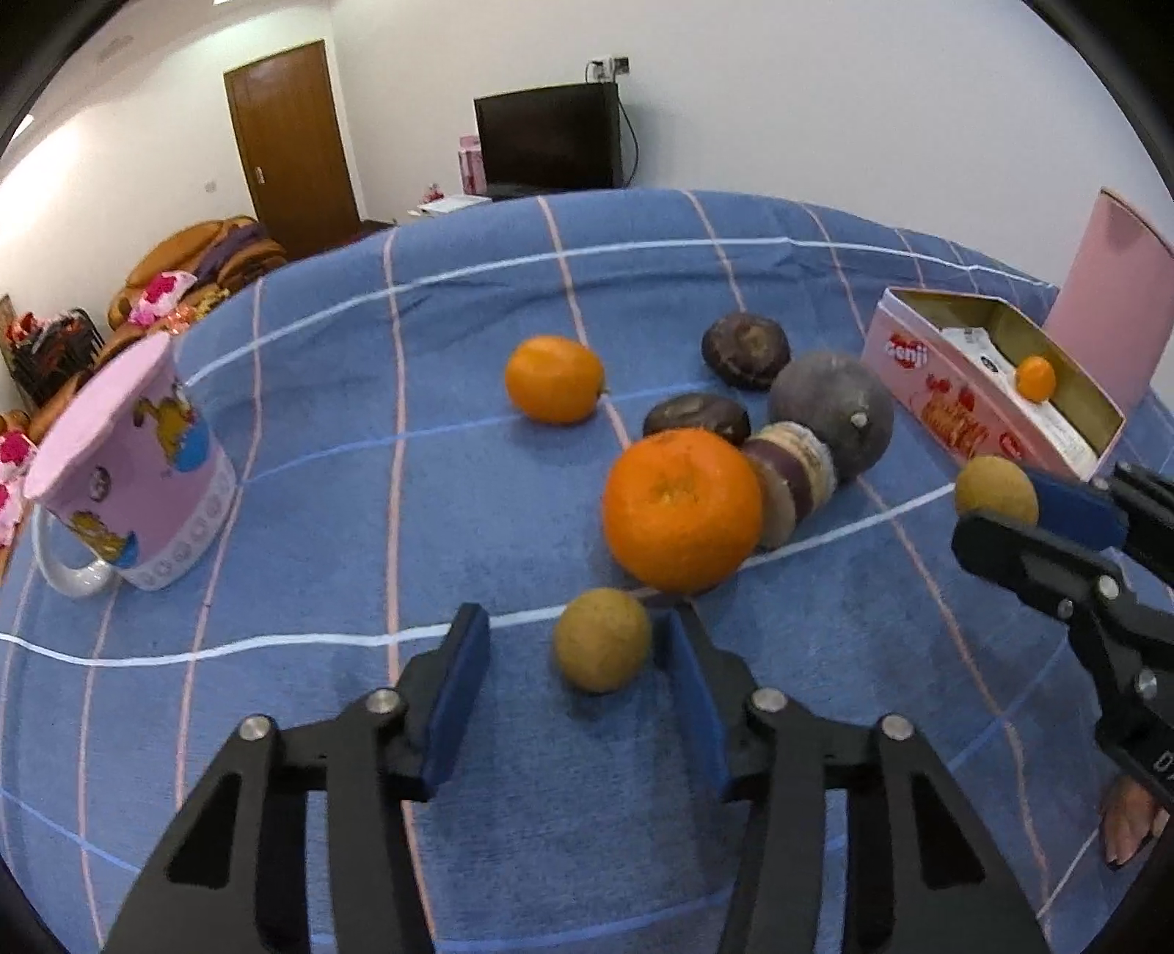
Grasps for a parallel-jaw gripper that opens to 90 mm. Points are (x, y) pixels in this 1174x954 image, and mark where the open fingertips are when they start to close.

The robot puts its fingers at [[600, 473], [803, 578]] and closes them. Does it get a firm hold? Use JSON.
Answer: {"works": true}

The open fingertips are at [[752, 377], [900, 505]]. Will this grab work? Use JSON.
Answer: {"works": true}

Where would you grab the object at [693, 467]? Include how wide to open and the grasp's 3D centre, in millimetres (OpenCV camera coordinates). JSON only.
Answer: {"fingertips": [[658, 398], [823, 555]], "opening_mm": 89, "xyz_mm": [56, -12, 151]}

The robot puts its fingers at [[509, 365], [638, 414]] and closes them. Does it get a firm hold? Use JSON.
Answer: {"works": true}

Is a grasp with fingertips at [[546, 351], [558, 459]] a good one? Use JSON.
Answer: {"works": true}

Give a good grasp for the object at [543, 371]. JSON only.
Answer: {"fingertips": [[459, 425], [643, 370]]}

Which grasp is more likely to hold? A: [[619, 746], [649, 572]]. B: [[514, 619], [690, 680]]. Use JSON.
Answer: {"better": "B", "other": "blocked"}

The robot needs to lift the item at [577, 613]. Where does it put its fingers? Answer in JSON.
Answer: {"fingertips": [[503, 640], [694, 654]]}

